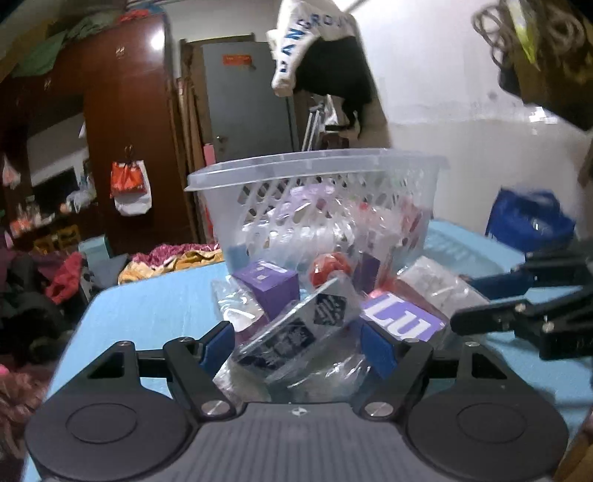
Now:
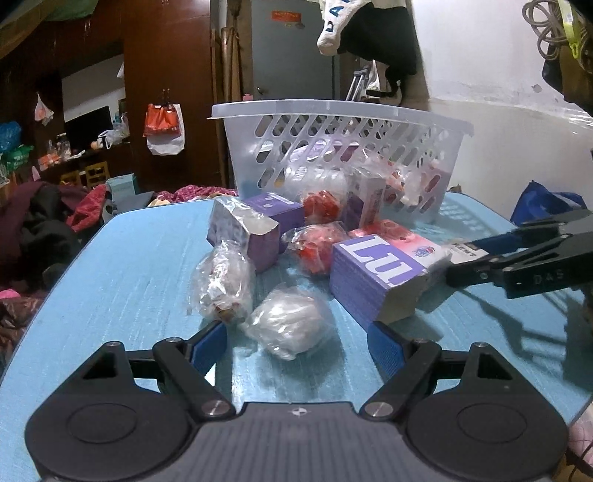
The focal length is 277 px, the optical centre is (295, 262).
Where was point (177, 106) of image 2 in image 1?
[140, 163]
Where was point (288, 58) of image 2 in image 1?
[244, 102]
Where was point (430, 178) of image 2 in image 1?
[413, 218]
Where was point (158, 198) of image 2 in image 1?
[134, 261]
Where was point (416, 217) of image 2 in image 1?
[404, 257]
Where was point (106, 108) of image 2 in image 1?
[71, 169]
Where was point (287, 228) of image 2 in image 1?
[286, 300]
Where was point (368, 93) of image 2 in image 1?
[326, 128]
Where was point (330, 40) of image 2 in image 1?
[285, 81]
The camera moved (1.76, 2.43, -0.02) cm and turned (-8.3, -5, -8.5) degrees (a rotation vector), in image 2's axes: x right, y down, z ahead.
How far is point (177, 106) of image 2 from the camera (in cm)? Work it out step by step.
Match in image 1: (140, 163)
Lens distortion: too large to triangulate
Depth ~ 179.7 cm
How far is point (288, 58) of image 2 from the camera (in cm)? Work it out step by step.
Match in image 1: (244, 102)
Lens distortion: too large to triangulate
Depth ~ 199.1 cm
